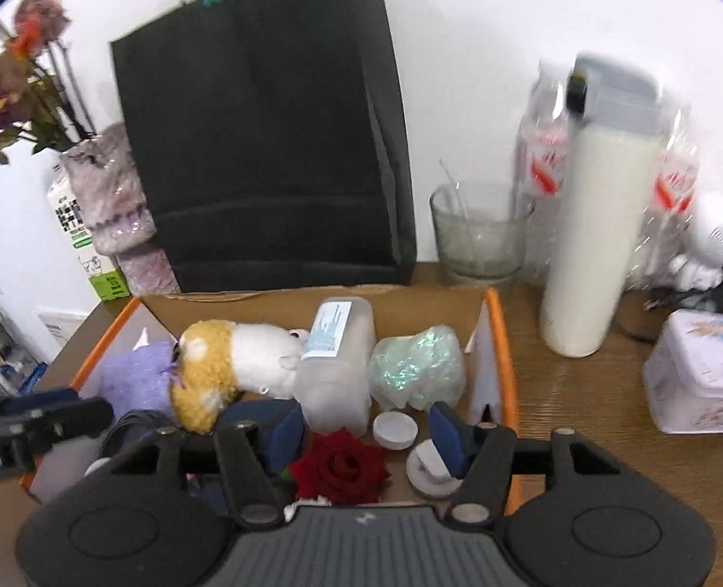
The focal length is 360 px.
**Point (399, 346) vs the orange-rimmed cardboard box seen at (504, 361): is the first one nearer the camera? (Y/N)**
N

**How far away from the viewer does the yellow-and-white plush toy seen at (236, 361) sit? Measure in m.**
~0.254 metres

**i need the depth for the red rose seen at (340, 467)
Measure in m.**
~0.186 metres

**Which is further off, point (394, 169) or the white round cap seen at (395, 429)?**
point (394, 169)

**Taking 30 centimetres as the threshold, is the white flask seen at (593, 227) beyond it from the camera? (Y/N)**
N

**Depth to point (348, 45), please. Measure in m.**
~0.190 metres

